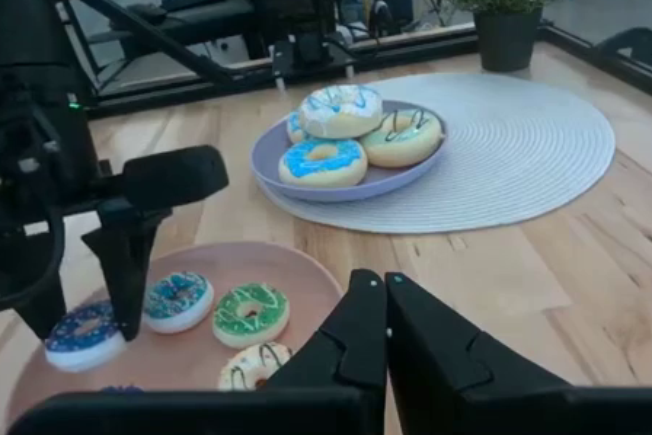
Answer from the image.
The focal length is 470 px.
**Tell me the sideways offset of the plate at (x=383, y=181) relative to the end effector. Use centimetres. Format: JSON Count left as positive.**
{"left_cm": -2.8}

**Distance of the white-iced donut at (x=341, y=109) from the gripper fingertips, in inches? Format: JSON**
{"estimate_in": 13.6}

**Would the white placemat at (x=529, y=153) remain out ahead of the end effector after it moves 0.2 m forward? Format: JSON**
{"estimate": true}

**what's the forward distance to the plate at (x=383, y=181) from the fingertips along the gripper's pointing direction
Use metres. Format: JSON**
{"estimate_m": 0.289}

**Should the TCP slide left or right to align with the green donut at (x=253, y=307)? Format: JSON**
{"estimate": "left"}

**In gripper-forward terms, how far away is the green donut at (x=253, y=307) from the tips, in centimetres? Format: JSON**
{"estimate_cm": 16.3}

